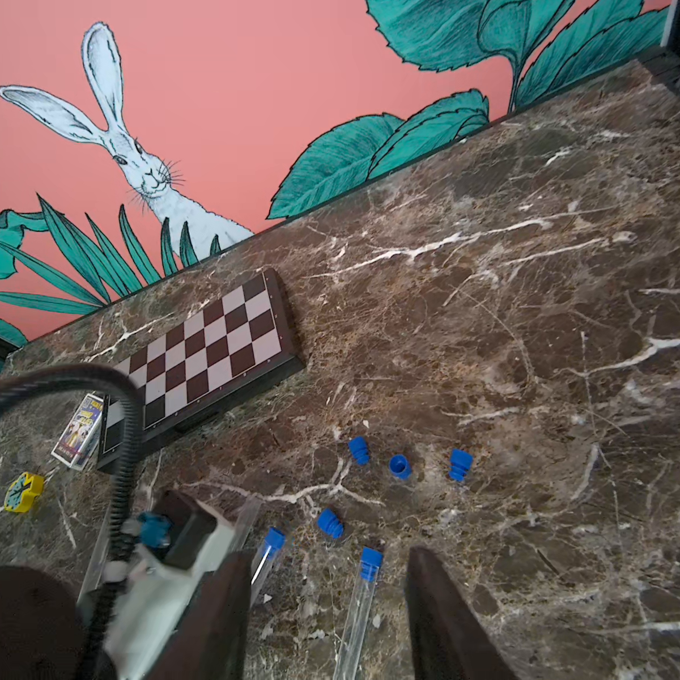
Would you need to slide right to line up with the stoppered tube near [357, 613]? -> Yes
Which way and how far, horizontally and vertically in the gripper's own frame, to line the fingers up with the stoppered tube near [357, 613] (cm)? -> right 2.6 and down 21.2
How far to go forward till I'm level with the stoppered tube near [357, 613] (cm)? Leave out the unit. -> 11.5
